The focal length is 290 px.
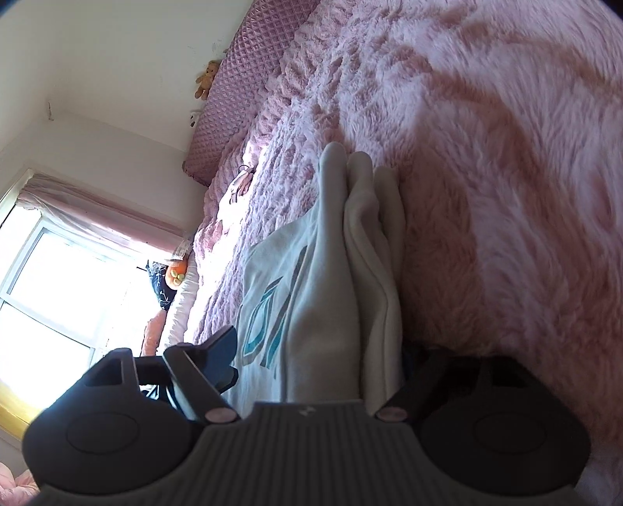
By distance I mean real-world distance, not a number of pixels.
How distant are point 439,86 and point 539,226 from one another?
0.139 meters

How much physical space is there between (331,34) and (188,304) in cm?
157.6

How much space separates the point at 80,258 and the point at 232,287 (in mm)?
2289

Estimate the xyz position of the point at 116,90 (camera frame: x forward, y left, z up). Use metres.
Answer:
(1.727, 1.596, 1.441)

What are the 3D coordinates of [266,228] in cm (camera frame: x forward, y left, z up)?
(56.3, 7.9, 6.7)

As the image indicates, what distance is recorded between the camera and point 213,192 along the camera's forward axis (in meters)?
1.781

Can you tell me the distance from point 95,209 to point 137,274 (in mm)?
868

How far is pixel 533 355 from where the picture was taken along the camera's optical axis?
6.6 cm

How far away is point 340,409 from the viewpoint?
0.196 ft

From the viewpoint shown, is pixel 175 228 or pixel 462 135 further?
pixel 175 228

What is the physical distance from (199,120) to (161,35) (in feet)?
2.604

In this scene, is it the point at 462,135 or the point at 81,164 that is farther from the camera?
the point at 81,164

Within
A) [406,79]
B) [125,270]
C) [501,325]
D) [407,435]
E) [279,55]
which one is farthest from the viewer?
[125,270]

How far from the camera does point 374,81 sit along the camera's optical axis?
298 mm

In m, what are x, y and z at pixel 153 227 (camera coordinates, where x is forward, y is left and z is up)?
(1.709, 0.998, 0.233)

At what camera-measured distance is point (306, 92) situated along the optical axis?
3.245 feet

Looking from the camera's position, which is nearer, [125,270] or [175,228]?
[175,228]

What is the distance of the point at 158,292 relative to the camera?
184.7 centimetres

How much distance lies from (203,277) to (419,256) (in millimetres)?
1613

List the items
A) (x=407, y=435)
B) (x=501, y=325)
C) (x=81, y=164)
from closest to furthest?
1. (x=407, y=435)
2. (x=501, y=325)
3. (x=81, y=164)

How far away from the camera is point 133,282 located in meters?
2.235

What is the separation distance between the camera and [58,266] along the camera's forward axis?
72.56 inches

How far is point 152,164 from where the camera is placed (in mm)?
2061
